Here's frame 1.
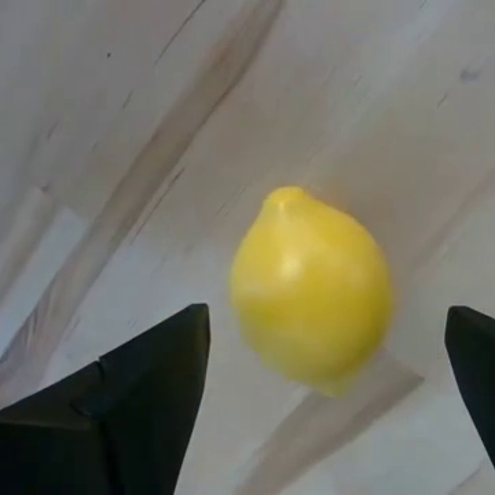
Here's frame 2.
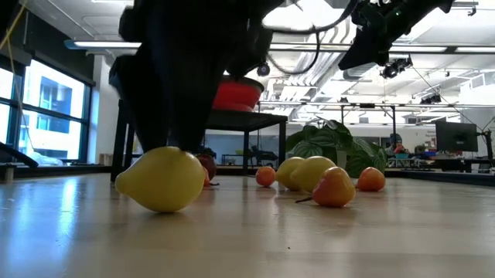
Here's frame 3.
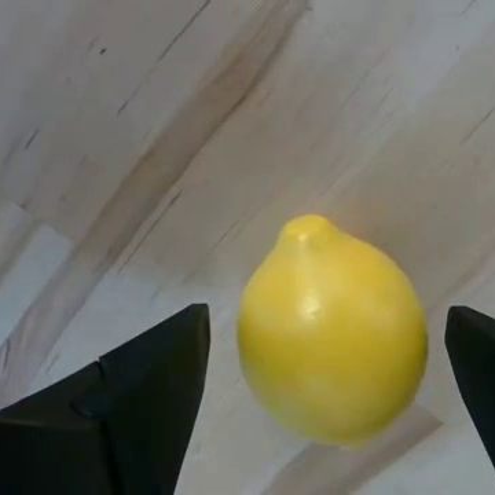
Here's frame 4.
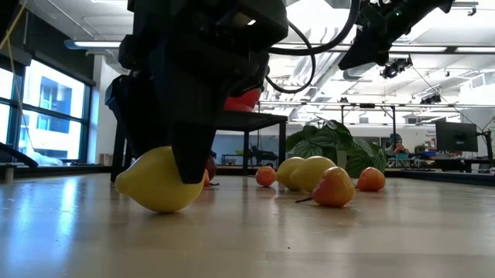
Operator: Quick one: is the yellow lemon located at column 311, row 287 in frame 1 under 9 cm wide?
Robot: yes
